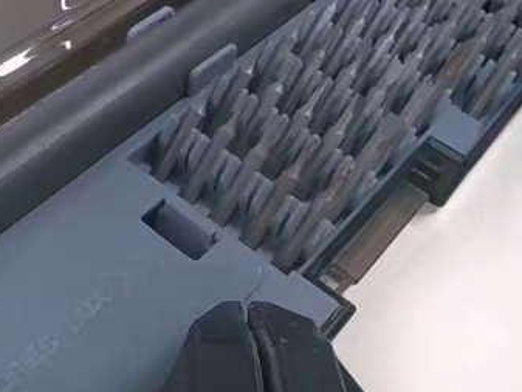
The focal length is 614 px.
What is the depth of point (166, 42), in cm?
13.6
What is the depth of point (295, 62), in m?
0.142
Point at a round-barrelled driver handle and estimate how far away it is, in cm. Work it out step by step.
Pixel: (89, 118)
Edges: (76, 79), (121, 140)
Size in the image = sqrt((121 - 76)^2 + (140 - 79)^2) = 76 px
Real size ≈ 1.6 cm
Distance from the camera = focal length * real size / size in the image = 614 * 1.6 / 76 = 12.9 cm
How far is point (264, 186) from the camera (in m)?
0.124
